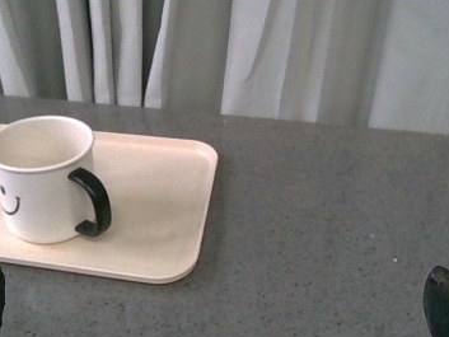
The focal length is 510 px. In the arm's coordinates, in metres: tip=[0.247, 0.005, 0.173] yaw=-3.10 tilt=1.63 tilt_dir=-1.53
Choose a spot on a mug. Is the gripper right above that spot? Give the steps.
Mug: at (41, 157)
Where the gripper would land: below the picture
Error right in the picture ≈ -0.142 m
Error up in the picture ≈ 0.367 m
Picture right, in the arm's axes = (cos(yaw), sin(yaw)) = (cos(-3.10), sin(-3.10)) = (-0.999, -0.042)
Picture up, in the arm's axes = (-sin(yaw), cos(yaw)) = (0.042, -0.999)
Move = error right × picture right + error up × picture up = -0.142 × (-0.999, -0.042) + 0.367 × (0.042, -0.999) = (0.157, -0.361) m
Goal = tip + move = (0.247, 0.005) + (0.157, -0.361) = (0.404, -0.356) m
Length of the move = √(0.157² + (-0.361)²) = 0.394 m
Lined up (within 0.02 m)? 0.394 ≥ 0.02, so no
